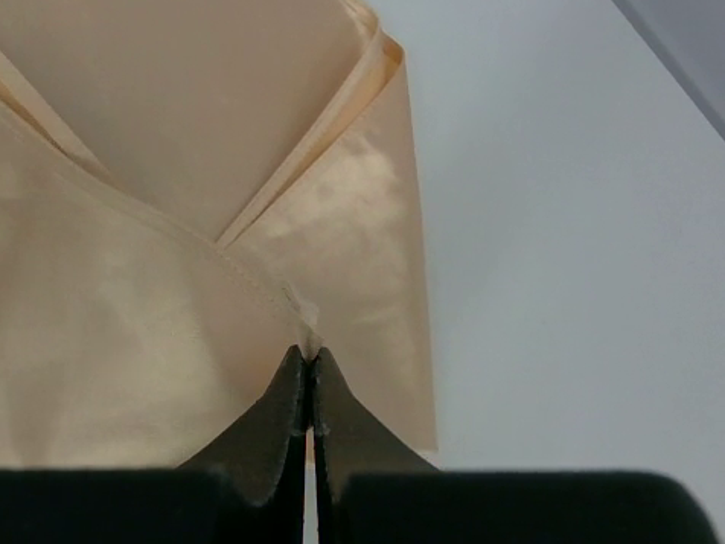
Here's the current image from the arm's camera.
Looking at pixel <124, 337> and the desk located at <561, 203>, what sits nearer the lens is pixel <124, 337>.
By my estimate, the napkin located at <104, 233> is 22.8 cm from the camera.
From the lens, pixel <635, 40> is about 42.0 cm away.
Going straight from the desk located at <561, 203> to the napkin located at <104, 233> covers 26.6 cm.
Between pixel <297, 112> and pixel <44, 256>, the greater distance from the camera belongs to pixel <297, 112>.
Of the pair pixel <119, 177> and pixel <602, 345>, the one farther out is pixel <602, 345>.
